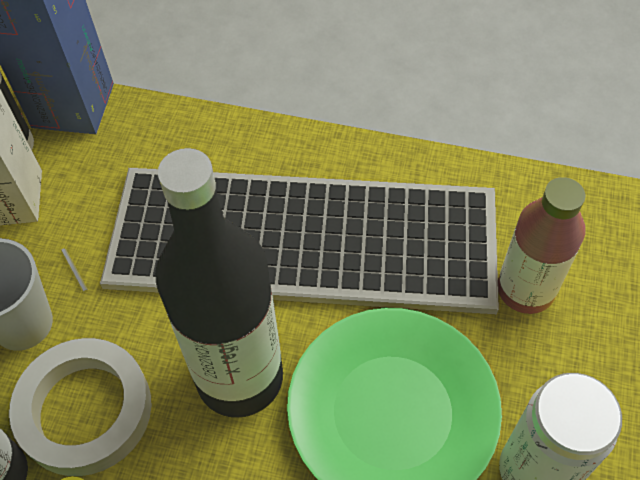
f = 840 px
Find the depth of the plate near (394, 401). Report lengths in m. Roughly is fine. Return JSON. Answer: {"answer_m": 0.70}
The bottle near (543, 247) — depth? Report lengths in m. Roughly is fine. Return JSON. Answer: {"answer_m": 0.66}
Is the surface at (486, 422) set back farther from the camera than the surface at (579, 395)? Return JSON. Answer: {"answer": true}
The surface at (44, 111) is how far from the camera? Report lengths in m. Roughly is fine. Return JSON. Answer: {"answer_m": 0.84}
Distance, the bottle near (543, 247) to the plate near (394, 401)? Report lengths in m. Roughly is fine. Return JSON. Answer: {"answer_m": 0.18}
Tell me the distance between the camera and the surface at (611, 193). Report lengths in m. Roughly is fine. Return JSON. Answer: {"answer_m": 0.81}
